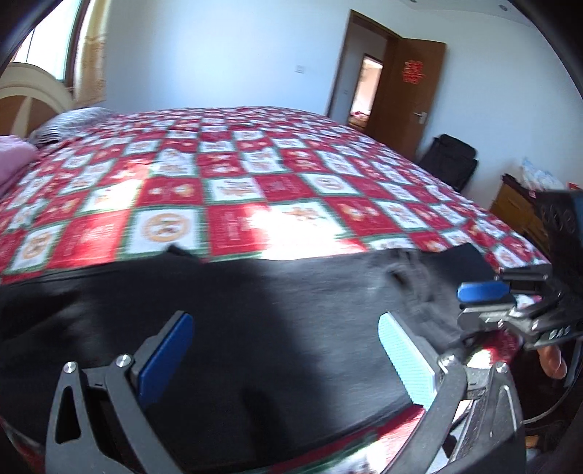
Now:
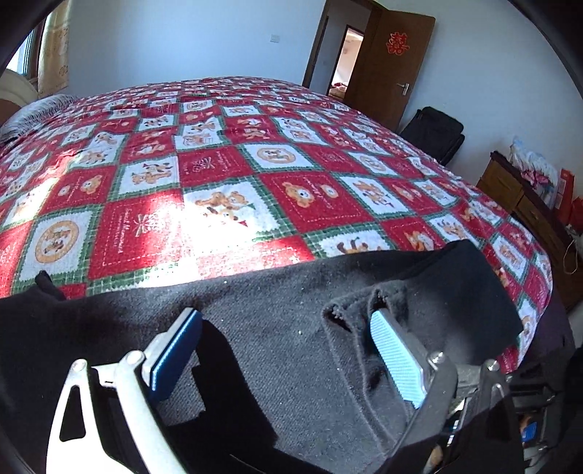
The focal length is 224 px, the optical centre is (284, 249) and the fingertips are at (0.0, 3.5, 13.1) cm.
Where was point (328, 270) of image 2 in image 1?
[382, 257]
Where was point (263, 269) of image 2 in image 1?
[347, 253]
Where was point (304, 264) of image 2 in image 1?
[368, 252]
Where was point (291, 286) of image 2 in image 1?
[362, 263]
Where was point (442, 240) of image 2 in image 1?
[452, 246]
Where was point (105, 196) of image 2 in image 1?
[202, 200]
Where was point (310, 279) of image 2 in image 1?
[371, 261]
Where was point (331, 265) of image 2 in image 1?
[383, 253]
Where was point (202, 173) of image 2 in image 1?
[279, 192]
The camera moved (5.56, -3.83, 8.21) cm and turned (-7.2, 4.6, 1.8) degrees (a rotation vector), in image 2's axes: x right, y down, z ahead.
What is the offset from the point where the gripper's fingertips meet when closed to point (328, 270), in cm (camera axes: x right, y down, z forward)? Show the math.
Match in image 1: (382, 257)
Lens distortion: small
With the camera's turn undone = (382, 257) rotated by (7.2, -4.6, -1.8) degrees = (361, 226)
Disparity in y = 226 - 270 = -44 px
Pixels from centre = 226 - 249 = -23 px
Depth = (focal length · move down - pixels from centre · move ahead) / disparity = (224 · (-3.83) - (-23) · 8.21) / (-44) = (-857.92 - (-188.83)) / (-44) = -669.09 / (-44) = 15.2 cm
Right of the camera = (x - centre x) · depth / focal length = (328 - 284) · 15.2 / 224 = 3.0 cm
Down from the camera = (y - centre y) · depth / focal length = (270 - 249) · 15.2 / 224 = 1.4 cm
Offset = (right, down, depth) - fingertips = (3.0, 1.4, 15.2) - (0.0, 3.5, 13.1) = (3.0, -2.1, 2.1) cm
Between the fingers? no
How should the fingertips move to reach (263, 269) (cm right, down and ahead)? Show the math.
Match in image 1: (347, 253)
Lens distortion: small
With the camera's turn undone = (347, 253) rotated by (7.2, -4.6, -1.8) degrees = (328, 223)
Disparity in x = 328 - 263 = 65 px
Pixels from centre = 328 - 284 = 44 px
Depth = (focal length · move right - pixels from centre · move ahead) / disparity = (224 · 5.56 - 44 · 8.21) / 65 = (1245.44 - 361.24) / 65 = 884.2 / 65 = 13.6 cm
Right of the camera = (x - centre x) · depth / focal length = (263 - 284) · 13.6 / 224 = -1.3 cm
Down from the camera = (y - centre y) · depth / focal length = (269 - 249) · 13.6 / 224 = 1.2 cm
Offset = (right, down, depth) - fingertips = (-1.3, 1.2, 13.6) - (0.0, 3.5, 13.1) = (-1.3, -2.3, 0.5) cm
Between the fingers? no
